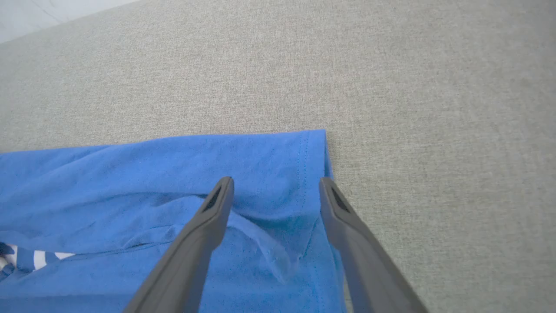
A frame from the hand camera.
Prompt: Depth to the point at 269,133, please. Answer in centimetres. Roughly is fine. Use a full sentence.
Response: The z-distance from the camera to the point at 269,133 is 18 cm.

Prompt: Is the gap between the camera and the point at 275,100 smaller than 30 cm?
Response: Yes

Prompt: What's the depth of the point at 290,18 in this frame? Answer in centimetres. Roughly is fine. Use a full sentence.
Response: Relative to the camera, the point at 290,18 sits at a depth of 23 cm.

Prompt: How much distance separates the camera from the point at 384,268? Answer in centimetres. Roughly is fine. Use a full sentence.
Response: The distance between the lens and the point at 384,268 is 6 cm.

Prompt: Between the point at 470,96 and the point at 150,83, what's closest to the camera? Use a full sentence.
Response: Looking at the point at 470,96 and the point at 150,83, what sits nearer the lens is the point at 470,96.

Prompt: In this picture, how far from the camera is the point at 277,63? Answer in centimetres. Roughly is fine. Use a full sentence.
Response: Measured from the camera, the point at 277,63 is 21 cm away.

